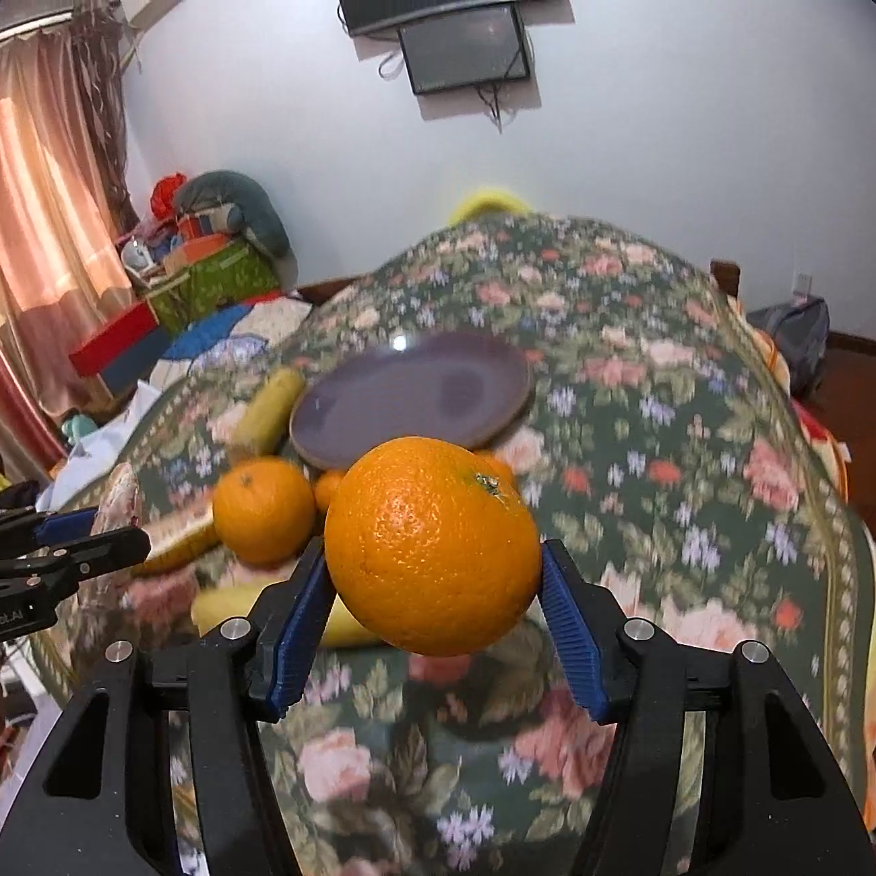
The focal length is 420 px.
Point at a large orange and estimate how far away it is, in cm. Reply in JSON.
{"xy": [432, 546], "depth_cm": 9.1}
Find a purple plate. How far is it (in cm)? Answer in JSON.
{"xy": [458, 387], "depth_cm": 33.5}
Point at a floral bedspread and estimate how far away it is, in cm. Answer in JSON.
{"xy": [656, 451], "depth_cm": 25.4}
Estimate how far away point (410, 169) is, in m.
1.283
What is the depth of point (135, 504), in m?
0.171
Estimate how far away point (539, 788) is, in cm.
12.2
